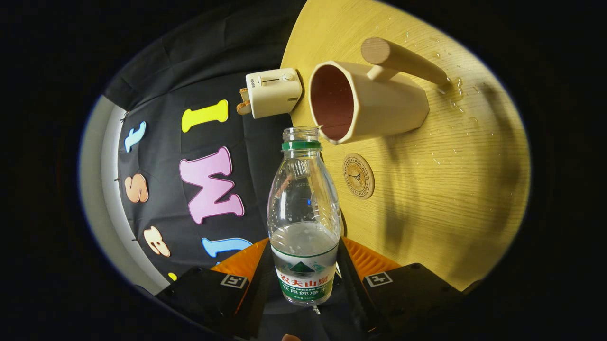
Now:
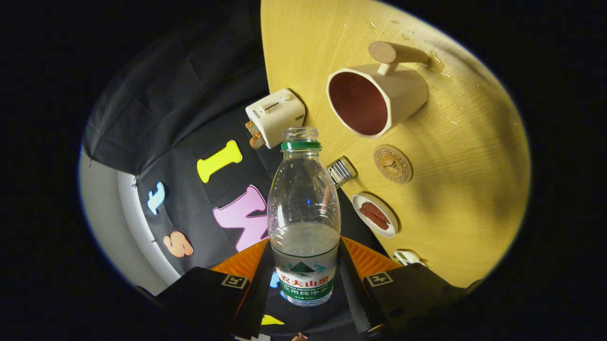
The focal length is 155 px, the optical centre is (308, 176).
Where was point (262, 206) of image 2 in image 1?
[226, 170]
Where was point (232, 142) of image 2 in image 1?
[224, 101]
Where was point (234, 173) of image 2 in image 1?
[214, 130]
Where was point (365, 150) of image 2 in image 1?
[338, 152]
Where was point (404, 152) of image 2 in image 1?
[373, 169]
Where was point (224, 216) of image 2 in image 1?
[188, 170]
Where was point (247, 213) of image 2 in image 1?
[211, 173]
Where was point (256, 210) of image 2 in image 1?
[220, 173]
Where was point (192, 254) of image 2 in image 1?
[146, 201]
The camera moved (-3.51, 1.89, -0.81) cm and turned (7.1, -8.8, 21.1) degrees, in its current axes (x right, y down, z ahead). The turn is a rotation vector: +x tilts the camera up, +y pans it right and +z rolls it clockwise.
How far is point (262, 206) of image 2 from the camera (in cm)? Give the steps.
Same point in image 1: (226, 170)
Lens distortion: too large to triangulate
Estimated depth ≈ 67.6 cm
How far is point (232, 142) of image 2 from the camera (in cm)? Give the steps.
Same point in image 1: (224, 101)
Lens distortion: too large to triangulate
Estimated depth ≈ 77.5 cm
